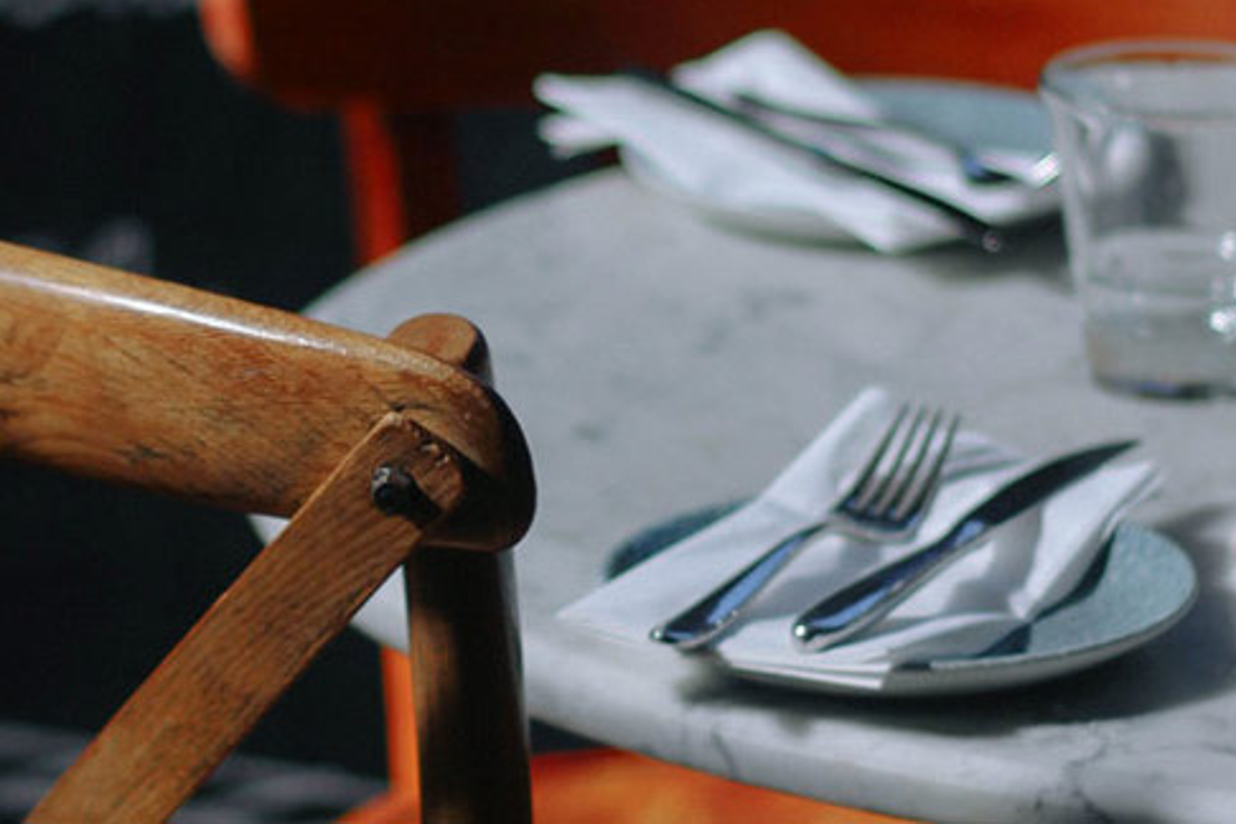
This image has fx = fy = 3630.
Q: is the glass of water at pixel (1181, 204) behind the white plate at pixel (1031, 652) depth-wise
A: Yes
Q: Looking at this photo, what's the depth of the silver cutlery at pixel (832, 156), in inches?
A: 47.4 in
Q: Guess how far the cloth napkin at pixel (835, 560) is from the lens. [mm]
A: 925 mm
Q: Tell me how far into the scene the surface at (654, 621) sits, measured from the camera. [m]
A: 0.882 m
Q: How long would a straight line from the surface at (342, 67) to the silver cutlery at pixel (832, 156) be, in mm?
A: 329 mm
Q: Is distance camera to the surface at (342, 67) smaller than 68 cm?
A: No
